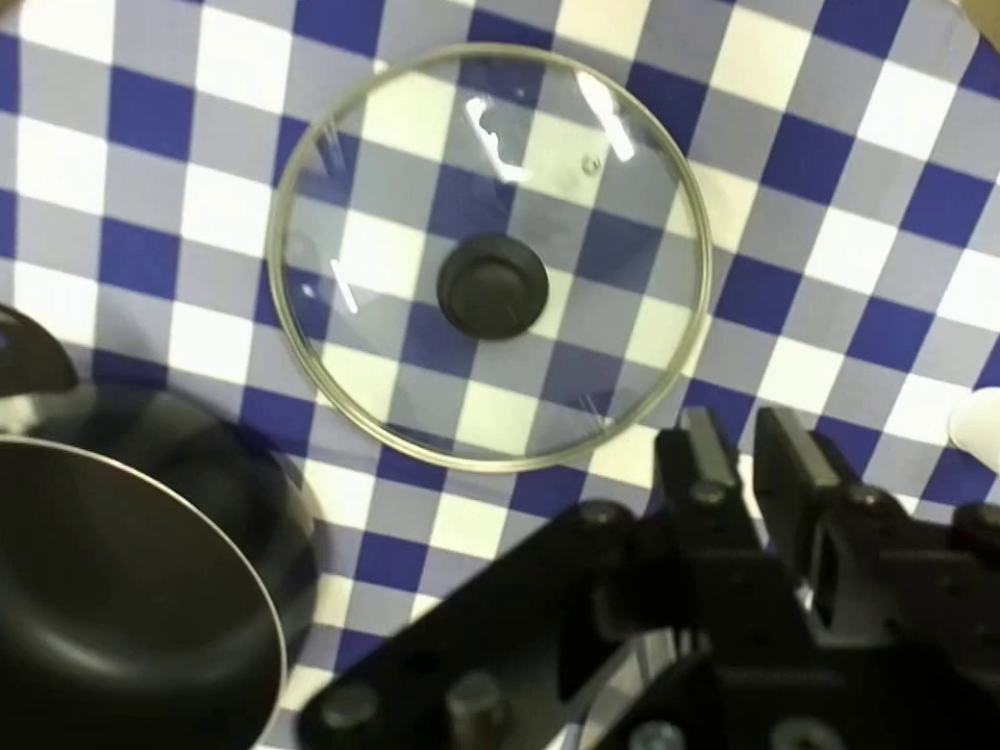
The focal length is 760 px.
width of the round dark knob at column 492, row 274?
approximately 5.7 cm
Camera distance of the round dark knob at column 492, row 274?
approximately 39.0 cm
